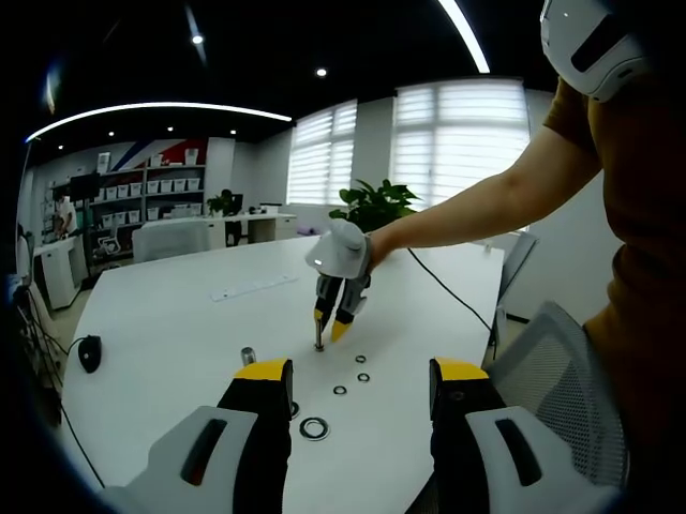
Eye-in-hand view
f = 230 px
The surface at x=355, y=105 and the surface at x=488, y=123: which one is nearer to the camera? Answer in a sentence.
It's the surface at x=488, y=123.
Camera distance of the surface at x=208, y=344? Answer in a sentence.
I'd say 0.334 m.
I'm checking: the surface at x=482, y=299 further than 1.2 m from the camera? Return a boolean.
false
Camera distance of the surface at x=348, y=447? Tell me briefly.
0.194 m from the camera.
